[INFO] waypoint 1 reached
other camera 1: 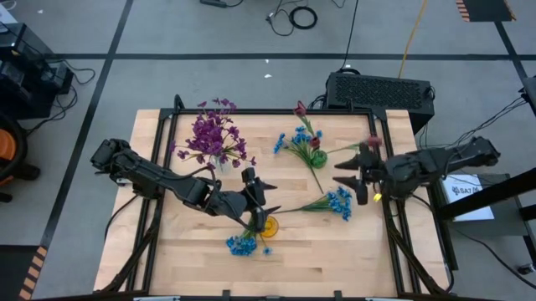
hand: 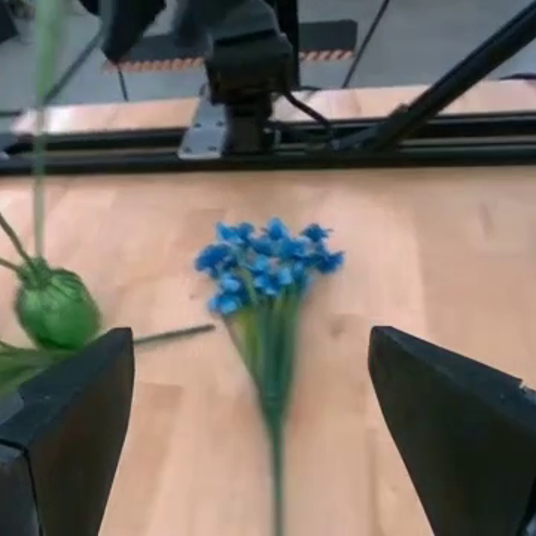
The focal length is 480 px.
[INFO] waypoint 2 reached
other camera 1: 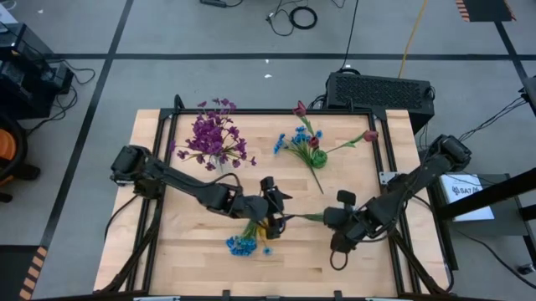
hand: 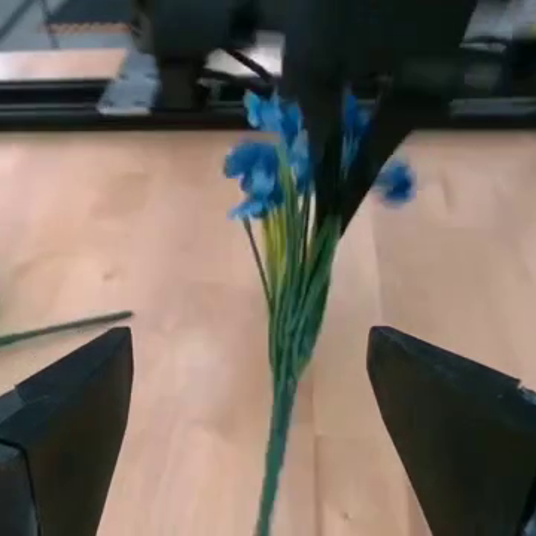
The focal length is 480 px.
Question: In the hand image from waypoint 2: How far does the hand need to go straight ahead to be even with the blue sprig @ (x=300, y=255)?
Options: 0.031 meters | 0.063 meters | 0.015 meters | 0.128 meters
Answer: 0.128 meters

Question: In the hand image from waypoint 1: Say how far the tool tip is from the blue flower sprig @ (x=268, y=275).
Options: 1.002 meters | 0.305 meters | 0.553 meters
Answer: 0.305 meters

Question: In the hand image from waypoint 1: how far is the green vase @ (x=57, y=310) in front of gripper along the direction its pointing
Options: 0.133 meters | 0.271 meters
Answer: 0.271 meters

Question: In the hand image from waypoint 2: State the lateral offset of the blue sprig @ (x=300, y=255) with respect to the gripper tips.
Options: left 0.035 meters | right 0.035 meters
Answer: right 0.035 meters

